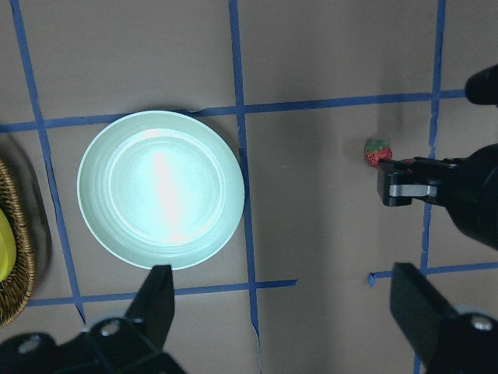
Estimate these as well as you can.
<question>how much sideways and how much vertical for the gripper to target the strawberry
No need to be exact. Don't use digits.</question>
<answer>Right by one hundred twenty-seven millimetres, then up by twenty-four millimetres</answer>
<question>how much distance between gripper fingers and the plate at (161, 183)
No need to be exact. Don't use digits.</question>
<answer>Three hundred nineteen millimetres</answer>
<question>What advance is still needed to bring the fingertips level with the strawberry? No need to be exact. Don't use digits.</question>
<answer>Two hundred eighty-five millimetres</answer>
